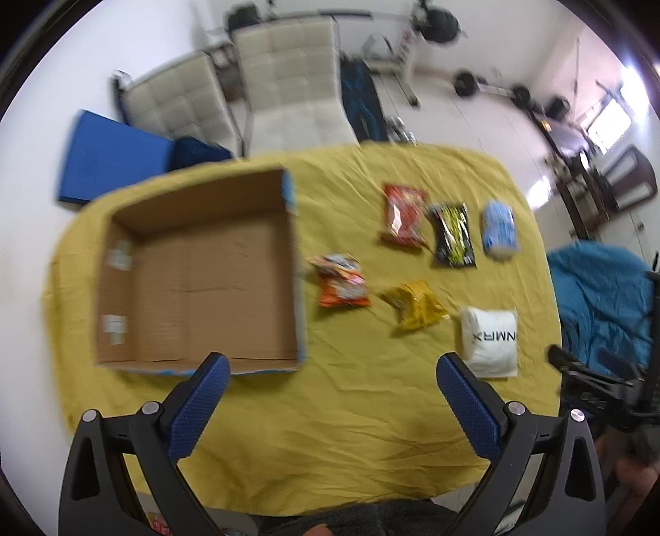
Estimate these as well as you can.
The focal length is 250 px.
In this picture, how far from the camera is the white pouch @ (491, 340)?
Around 0.306 m
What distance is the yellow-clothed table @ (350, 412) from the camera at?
Around 0.329 m
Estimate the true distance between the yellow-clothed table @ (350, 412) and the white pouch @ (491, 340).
Around 0.229 m
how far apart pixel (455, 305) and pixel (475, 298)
Around 0.042 m
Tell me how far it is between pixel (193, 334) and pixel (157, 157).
Around 0.718 m
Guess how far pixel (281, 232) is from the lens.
Around 0.384 m
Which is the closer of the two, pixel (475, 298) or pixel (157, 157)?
Pixel (475, 298)
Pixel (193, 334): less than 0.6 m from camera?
Yep
